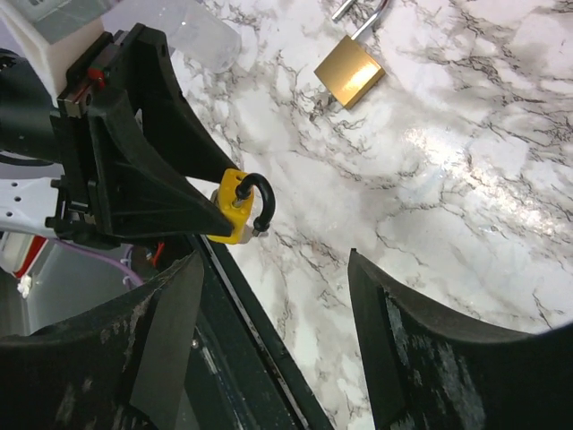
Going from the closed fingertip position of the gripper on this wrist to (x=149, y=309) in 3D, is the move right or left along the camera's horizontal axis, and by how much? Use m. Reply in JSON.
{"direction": "left", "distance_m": 0.031}

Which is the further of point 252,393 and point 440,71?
point 252,393

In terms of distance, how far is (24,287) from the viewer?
86.9 centimetres

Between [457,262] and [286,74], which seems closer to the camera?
[457,262]

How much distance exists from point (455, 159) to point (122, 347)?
280mm

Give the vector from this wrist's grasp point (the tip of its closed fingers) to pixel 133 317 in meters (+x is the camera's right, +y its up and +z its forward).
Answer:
(-0.031, -0.005, -0.065)

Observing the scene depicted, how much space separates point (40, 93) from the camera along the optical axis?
0.187 meters

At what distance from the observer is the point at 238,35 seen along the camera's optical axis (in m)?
0.492

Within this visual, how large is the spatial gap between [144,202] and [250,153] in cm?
23.5

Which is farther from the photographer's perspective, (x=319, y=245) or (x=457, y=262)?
(x=319, y=245)

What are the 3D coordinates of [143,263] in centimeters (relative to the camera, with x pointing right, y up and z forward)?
(-22.5, -7.3, 54.2)

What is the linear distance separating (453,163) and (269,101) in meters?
0.241

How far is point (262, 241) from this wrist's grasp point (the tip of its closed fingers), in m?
0.252

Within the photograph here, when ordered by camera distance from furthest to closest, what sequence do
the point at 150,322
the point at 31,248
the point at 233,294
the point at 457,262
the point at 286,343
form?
1. the point at 31,248
2. the point at 233,294
3. the point at 286,343
4. the point at 457,262
5. the point at 150,322

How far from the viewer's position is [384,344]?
3.67 inches

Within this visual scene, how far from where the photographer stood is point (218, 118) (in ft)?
1.624

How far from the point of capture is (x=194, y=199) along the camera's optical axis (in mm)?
220

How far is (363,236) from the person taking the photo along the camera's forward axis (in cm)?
32.4

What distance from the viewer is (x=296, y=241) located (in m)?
0.370

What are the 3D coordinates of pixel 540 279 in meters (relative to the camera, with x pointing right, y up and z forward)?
(0.170, -0.043, 0.235)

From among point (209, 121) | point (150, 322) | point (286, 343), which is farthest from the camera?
point (209, 121)

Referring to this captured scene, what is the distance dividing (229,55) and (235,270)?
0.297 metres

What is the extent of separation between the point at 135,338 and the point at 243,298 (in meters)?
0.330

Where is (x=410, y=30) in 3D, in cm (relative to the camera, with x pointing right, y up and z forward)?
(11.5, 17.6, 33.0)

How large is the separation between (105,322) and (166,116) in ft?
0.610

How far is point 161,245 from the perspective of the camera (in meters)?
0.509

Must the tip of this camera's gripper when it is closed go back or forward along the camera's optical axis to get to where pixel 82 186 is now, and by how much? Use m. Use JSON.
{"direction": "forward", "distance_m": 0.052}
